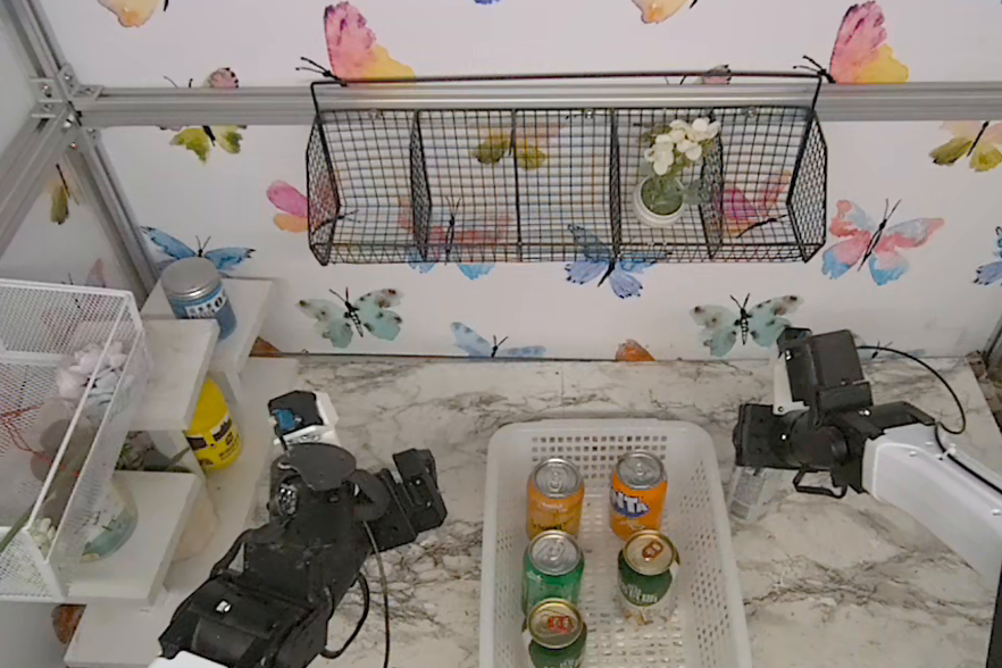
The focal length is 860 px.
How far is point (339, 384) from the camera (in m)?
1.205
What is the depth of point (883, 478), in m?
0.679
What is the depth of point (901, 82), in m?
0.960
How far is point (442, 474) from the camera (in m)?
1.112
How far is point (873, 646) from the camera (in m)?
0.957
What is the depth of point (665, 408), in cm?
118.0
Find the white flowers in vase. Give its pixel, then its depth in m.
(659, 197), 0.974 m
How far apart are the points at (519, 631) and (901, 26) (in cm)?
75.5
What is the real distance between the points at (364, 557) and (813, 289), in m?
0.774
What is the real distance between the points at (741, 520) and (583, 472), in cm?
21.4
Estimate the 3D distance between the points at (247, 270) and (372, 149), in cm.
29.3
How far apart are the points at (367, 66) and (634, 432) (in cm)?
51.0
